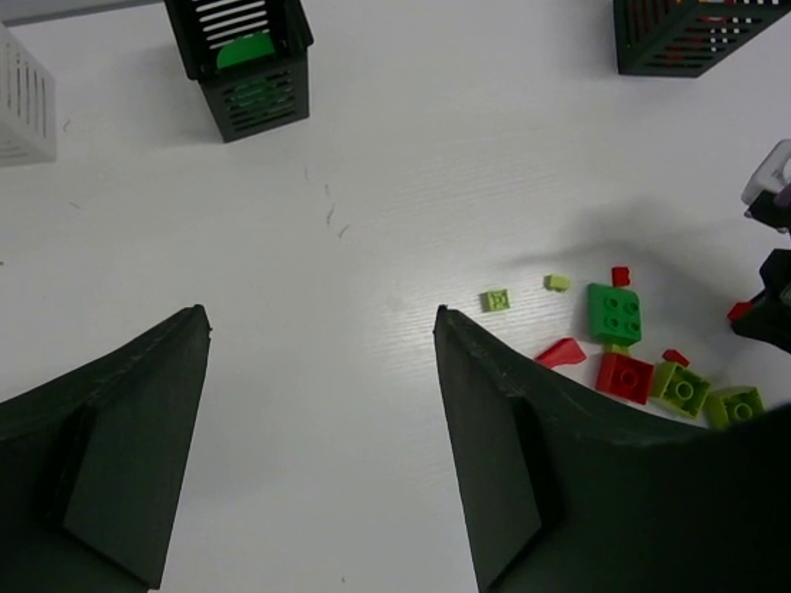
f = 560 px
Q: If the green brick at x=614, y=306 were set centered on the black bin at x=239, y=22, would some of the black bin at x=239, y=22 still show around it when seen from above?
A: yes
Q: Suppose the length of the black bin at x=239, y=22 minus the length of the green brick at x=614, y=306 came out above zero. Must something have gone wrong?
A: no
